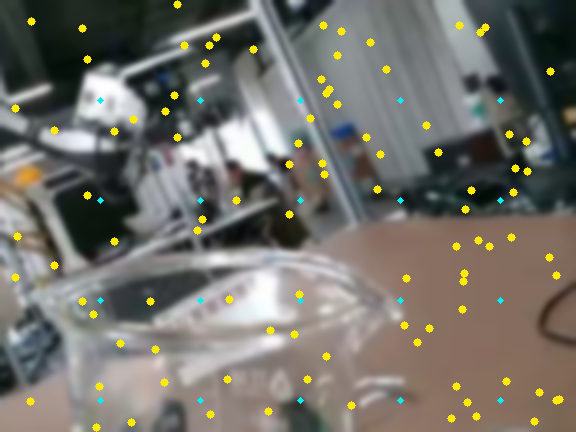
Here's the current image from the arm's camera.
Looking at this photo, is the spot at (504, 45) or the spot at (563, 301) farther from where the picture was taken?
the spot at (504, 45)
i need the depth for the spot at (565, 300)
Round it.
21 in
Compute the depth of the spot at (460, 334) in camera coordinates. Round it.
22 in
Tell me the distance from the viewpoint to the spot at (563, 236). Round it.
28 in
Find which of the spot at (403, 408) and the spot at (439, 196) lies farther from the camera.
the spot at (439, 196)
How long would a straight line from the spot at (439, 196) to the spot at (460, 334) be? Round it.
24 in
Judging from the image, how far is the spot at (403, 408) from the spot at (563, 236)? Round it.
14 in
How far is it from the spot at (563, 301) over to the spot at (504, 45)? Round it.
32 in
